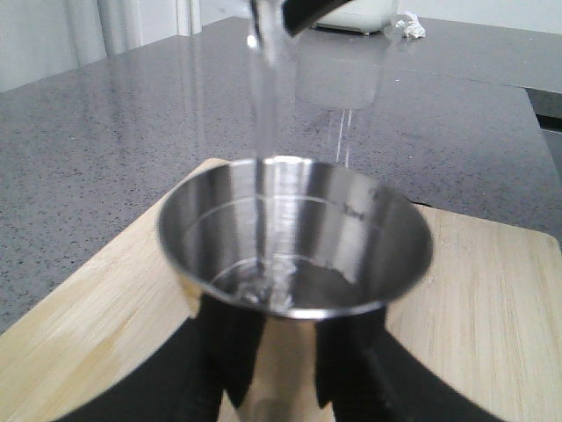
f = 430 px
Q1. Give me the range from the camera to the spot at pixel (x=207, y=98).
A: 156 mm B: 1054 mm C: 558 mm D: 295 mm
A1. C

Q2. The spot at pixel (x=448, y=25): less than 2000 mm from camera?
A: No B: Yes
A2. B

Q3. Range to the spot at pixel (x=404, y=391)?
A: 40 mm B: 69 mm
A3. B

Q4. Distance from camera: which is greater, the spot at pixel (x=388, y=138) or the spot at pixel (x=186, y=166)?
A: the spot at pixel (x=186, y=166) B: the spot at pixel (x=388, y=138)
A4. B

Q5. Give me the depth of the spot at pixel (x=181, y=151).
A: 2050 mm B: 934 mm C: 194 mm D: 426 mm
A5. D

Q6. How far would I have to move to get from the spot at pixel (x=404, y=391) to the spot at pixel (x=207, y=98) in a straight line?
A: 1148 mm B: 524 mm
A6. B

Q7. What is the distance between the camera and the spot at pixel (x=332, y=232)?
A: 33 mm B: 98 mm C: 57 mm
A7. B

